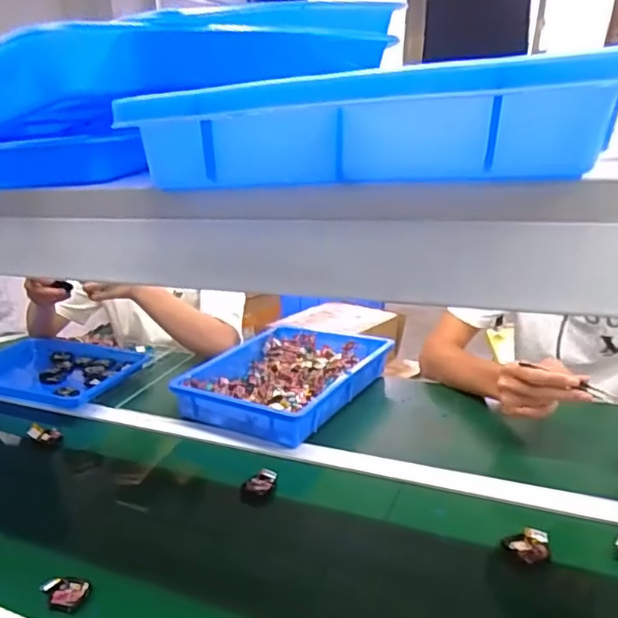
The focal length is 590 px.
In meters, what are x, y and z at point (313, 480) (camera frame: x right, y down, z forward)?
(0.003, 0.242, 0.810)

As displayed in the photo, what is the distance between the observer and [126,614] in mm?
534

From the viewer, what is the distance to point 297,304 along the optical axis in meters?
2.893

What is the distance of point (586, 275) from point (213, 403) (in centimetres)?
68.0

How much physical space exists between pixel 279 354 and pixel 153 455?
0.349m

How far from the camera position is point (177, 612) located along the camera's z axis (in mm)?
546

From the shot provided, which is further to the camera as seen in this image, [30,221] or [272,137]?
[30,221]

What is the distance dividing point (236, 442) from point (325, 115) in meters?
0.665

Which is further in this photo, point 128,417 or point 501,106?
point 128,417

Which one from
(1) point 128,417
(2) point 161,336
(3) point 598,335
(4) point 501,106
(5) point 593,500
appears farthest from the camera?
(2) point 161,336

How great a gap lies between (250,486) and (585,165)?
574 millimetres

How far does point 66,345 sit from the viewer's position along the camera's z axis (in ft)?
3.846

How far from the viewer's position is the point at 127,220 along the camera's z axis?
33.5 cm

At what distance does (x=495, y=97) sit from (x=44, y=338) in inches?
45.34

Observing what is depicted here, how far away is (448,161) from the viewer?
268 mm

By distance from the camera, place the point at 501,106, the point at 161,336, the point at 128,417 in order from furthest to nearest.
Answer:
1. the point at 161,336
2. the point at 128,417
3. the point at 501,106

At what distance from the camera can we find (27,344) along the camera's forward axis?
3.783ft

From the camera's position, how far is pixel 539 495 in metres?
0.827

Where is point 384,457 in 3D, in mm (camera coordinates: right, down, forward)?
(109, 228, 894)

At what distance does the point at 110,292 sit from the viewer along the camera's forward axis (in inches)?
39.56

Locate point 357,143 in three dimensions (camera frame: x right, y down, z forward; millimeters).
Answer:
(17, -68, 277)

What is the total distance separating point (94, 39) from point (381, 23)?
0.946 ft

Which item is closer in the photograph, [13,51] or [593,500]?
[13,51]
